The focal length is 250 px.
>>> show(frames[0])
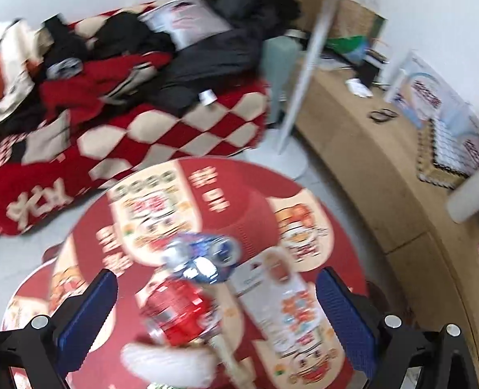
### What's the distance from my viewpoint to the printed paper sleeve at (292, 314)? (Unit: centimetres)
about 38.1 cm

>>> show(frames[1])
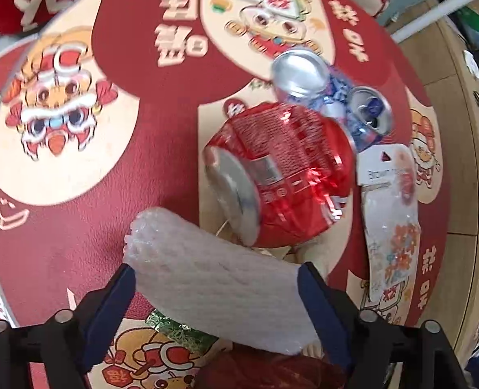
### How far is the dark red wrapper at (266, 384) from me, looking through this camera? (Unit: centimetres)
about 15.3 cm

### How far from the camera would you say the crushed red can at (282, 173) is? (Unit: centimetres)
about 16.1 cm

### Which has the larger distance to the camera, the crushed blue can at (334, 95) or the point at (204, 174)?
the crushed blue can at (334, 95)

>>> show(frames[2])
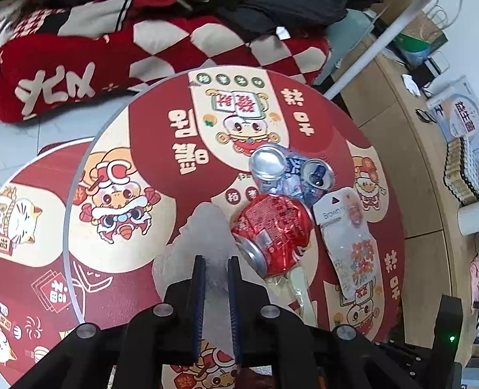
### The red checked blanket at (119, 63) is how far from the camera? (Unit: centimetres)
about 54.3 cm

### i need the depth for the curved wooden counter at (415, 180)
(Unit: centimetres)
about 66.9 cm

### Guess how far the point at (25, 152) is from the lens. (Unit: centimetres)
about 58.0 cm

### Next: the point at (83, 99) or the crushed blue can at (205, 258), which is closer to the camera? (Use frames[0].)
the crushed blue can at (205, 258)

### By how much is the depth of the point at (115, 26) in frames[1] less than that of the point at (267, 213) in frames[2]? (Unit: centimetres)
13.8 cm

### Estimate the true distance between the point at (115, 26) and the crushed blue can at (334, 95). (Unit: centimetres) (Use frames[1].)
about 20.5 cm

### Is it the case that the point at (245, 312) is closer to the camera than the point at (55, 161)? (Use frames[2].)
yep

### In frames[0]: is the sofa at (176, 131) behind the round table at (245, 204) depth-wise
yep

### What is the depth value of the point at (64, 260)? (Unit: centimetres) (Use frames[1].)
about 14.4 cm

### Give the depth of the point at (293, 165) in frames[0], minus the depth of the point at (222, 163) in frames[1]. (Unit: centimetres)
96.0 cm

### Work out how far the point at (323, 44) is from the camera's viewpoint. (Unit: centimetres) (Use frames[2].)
about 75.2 cm

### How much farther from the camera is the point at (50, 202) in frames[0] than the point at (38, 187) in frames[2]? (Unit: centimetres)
40.6 cm

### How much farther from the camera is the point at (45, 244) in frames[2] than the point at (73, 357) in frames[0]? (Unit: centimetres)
20.1 cm

